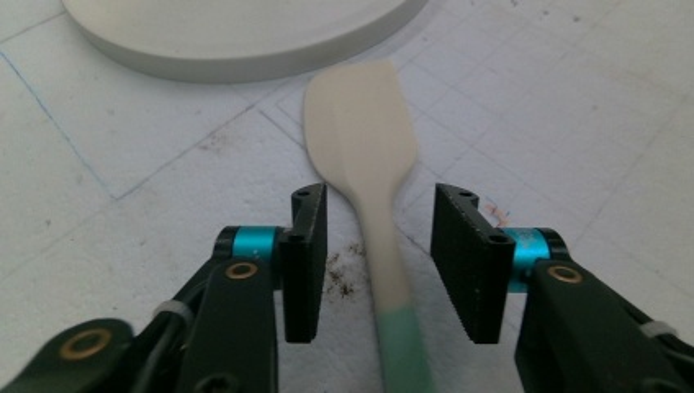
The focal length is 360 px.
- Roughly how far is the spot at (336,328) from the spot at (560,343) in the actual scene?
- ~0.065 meters
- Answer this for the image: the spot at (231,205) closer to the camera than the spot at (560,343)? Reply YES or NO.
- NO
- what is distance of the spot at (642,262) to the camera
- ~0.113 meters
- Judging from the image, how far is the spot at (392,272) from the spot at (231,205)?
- ~0.062 meters
